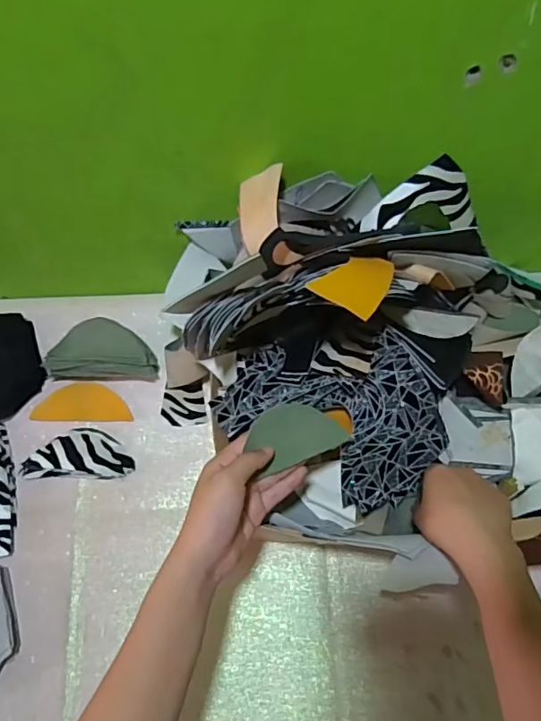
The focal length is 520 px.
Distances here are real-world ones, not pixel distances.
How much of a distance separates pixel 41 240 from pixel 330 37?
1.138ft

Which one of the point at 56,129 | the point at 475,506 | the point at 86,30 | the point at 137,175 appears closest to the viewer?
the point at 475,506

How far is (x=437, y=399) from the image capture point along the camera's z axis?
1.571 ft

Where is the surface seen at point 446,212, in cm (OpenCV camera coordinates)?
(17.0, -13.8, 50.8)

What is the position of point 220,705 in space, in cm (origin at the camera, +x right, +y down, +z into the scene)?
(-4.6, 32.6, 45.9)

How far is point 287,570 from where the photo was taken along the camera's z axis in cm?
50.7

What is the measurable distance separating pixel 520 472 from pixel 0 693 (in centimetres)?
53.6

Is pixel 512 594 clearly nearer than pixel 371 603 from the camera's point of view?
Yes

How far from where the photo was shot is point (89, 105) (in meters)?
0.457

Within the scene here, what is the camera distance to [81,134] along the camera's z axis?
0.478m

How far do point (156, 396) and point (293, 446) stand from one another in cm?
23.0

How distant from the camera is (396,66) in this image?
1.513 ft

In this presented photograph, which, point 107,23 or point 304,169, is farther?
point 304,169

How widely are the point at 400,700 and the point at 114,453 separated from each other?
0.381 metres

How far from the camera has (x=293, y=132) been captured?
0.501 metres

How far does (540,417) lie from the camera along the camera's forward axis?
0.478 metres

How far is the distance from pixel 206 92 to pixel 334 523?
15.78 inches

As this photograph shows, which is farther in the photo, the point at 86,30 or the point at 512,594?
the point at 86,30

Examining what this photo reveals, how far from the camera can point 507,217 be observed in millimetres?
580

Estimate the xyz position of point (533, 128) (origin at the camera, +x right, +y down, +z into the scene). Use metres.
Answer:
(0.239, -0.207, 0.486)

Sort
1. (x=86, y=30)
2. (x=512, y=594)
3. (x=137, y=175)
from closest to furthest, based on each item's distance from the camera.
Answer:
(x=512, y=594) < (x=86, y=30) < (x=137, y=175)

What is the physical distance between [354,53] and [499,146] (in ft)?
0.527

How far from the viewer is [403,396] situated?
0.457 m
